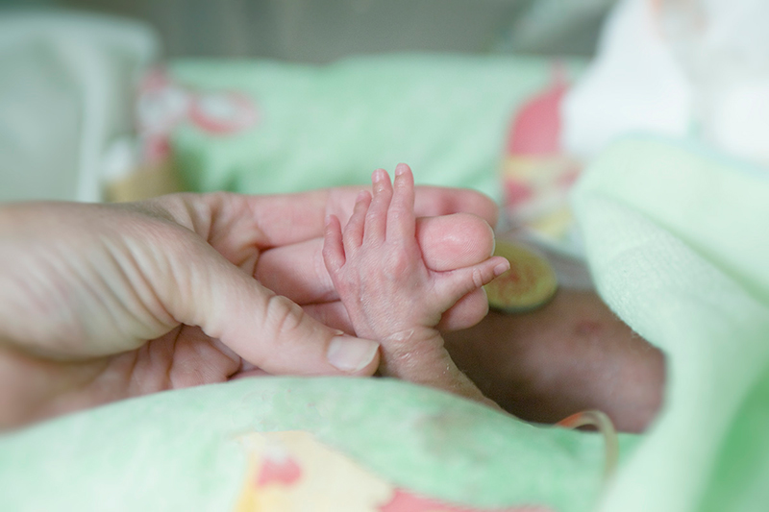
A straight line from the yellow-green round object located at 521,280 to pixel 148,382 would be 10 cm long.
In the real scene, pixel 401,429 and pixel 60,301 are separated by 7 cm, point to point.
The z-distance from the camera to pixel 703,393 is 15 cm.
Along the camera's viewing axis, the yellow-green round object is 21 cm out.
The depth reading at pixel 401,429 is 16 cm.
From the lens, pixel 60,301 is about 15 cm away.
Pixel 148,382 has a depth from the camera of 17 cm.
